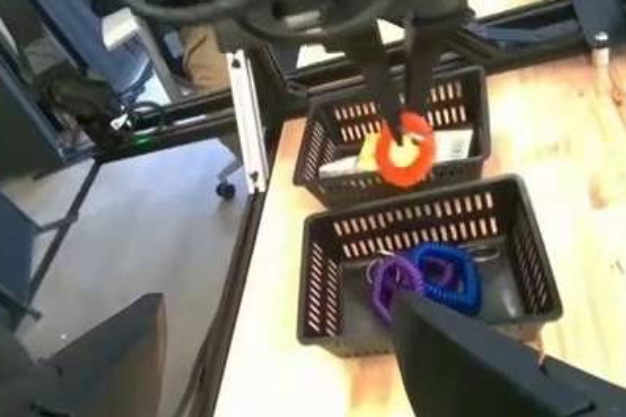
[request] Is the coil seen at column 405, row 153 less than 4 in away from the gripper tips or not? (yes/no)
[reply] No
